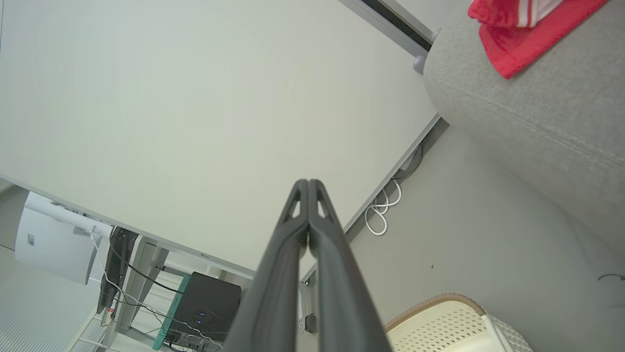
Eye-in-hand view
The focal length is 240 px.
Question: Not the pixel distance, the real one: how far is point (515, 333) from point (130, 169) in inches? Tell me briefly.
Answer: Straight-line distance, point (515, 333) to point (130, 169): 39.2 inches.

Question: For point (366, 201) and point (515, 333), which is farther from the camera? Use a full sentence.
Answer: Seen from the camera, of point (366, 201) and point (515, 333) the further one is point (366, 201).

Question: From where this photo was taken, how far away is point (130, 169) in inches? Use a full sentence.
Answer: The estimated depth of point (130, 169) from the camera is 29.4 inches.

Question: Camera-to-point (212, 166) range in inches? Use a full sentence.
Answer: The camera is separated from point (212, 166) by 30.0 inches.

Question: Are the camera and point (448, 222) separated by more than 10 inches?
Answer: yes

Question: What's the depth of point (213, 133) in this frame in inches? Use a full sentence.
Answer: The range from the camera to point (213, 133) is 28.0 inches.

